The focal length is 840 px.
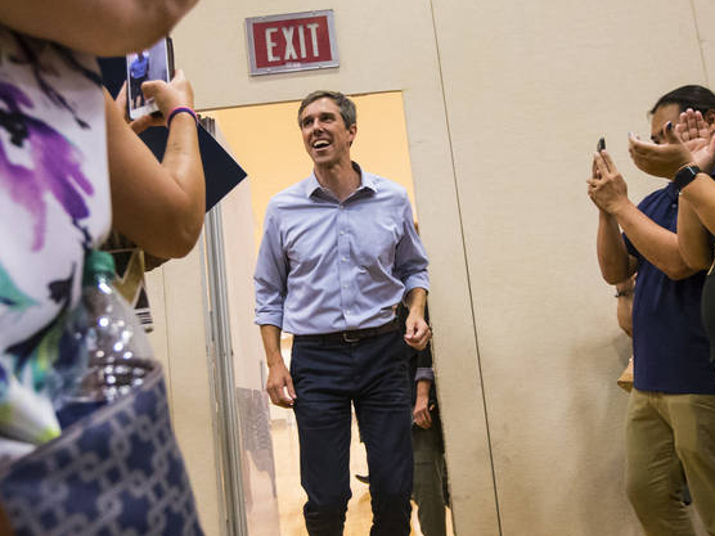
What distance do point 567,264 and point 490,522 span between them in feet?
3.40

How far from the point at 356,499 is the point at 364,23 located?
4.39m

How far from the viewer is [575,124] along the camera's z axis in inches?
135

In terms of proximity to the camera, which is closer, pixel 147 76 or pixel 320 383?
pixel 147 76

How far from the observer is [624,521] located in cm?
314

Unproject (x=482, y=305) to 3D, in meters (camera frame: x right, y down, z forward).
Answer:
(0.48, 0.15, 3.28)

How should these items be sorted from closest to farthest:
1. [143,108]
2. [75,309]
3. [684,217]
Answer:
[75,309] → [143,108] → [684,217]

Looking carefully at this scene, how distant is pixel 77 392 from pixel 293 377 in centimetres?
230

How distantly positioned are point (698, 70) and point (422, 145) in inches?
45.0

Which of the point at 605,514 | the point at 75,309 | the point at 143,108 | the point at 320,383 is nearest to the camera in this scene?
the point at 75,309

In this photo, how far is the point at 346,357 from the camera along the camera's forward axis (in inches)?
106

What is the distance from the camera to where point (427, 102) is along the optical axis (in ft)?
11.3

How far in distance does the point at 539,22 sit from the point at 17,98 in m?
3.29

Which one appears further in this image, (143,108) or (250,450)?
(250,450)

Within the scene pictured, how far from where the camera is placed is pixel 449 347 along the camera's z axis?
10.7 ft

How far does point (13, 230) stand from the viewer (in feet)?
1.47

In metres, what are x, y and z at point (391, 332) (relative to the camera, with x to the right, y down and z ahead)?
(0.11, 0.21, 2.76)

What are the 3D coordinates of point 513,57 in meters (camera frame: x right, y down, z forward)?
(0.63, -0.85, 3.47)

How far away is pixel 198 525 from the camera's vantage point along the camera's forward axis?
0.51 metres

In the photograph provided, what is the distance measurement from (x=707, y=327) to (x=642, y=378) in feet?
2.72

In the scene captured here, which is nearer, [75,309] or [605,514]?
[75,309]

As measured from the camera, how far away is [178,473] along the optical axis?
49cm

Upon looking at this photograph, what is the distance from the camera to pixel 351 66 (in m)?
3.46
